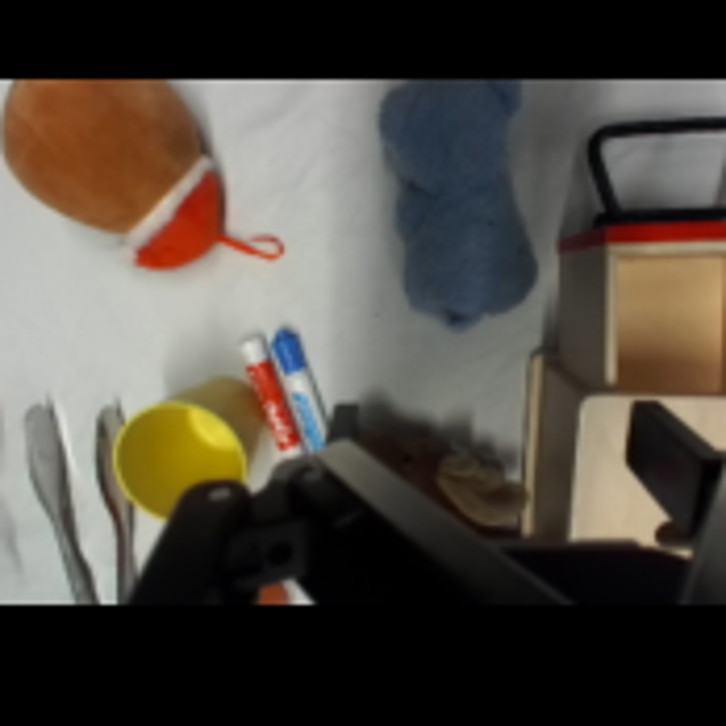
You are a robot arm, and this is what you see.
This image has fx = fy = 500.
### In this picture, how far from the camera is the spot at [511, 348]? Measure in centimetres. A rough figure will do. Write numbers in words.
Thirty-five centimetres

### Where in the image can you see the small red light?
Can't see any small red light

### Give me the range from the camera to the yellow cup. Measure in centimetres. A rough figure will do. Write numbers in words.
Thirty-six centimetres

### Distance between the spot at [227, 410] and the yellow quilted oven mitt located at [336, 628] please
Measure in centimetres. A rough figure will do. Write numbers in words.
No yellow quilted oven mitt in view

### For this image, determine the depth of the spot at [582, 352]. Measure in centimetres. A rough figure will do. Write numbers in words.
Twenty-nine centimetres

